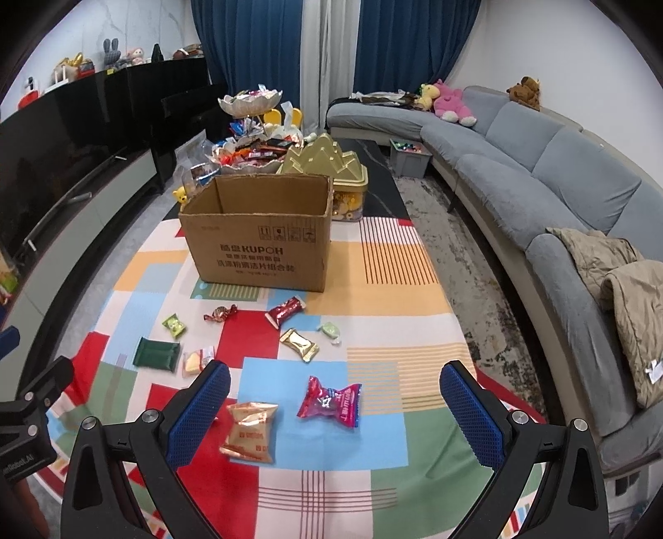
> Tell me the distance from the viewpoint to the pink shiny candy bag at (330, 401). (in m) Roughly is fine.
0.29
> Judging from the image, how far is the pink shiny candy bag at (330, 401) from the orange foil bag at (250, 431)? (in m) Roughly is fine.
0.10
> How far into the scene is the red wrapper at (285, 311), counting from the camera? (in m) Roughly is fine.
0.39
> Tell me the distance from the camera to the orange foil bag at (250, 431). (in m) Roughly is fine.
0.25
> Need depth of the point at (485, 324) from the camera. (in m) Roughly is fine.
0.88
